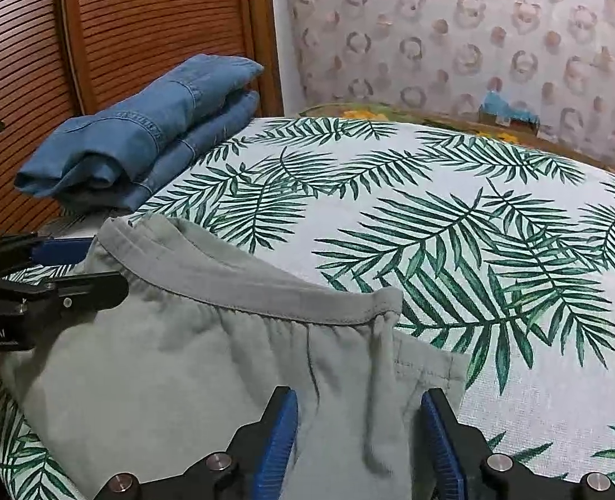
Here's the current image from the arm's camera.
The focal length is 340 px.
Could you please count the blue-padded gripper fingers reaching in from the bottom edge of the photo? There are two blue-padded fingers at the bottom edge.
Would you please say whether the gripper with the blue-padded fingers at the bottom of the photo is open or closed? The gripper is open, with its two fingers apart.
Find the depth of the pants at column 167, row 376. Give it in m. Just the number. 0.139
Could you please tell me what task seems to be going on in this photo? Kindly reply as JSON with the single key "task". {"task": "handling or folding clothes on a table"}
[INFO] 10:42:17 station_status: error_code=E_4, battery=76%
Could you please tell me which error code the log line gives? The error code is E_4.
